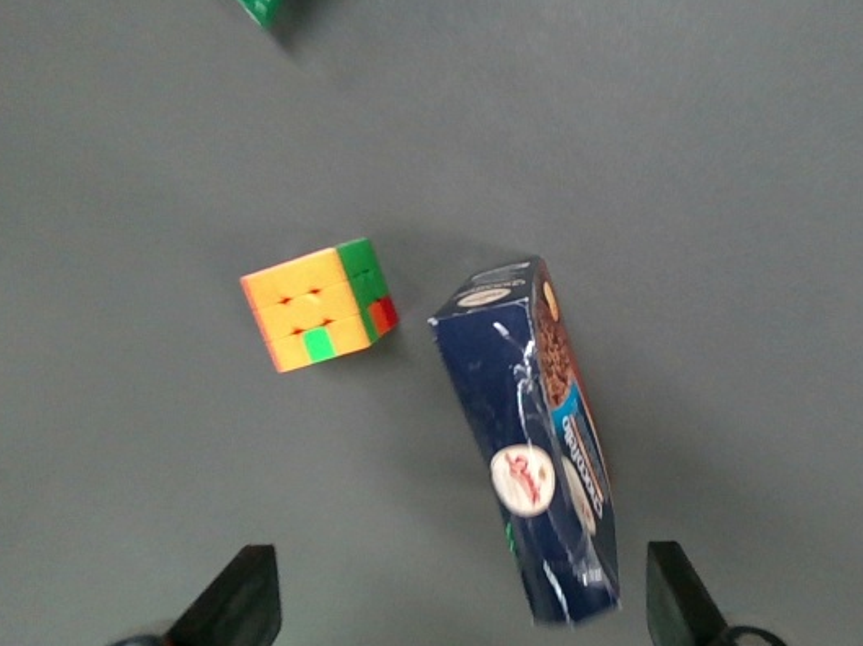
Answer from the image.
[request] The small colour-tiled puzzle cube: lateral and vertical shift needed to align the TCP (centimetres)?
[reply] Move 5.2 centimeters left and 4.8 centimeters up.
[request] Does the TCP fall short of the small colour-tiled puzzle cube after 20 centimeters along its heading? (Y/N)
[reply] N
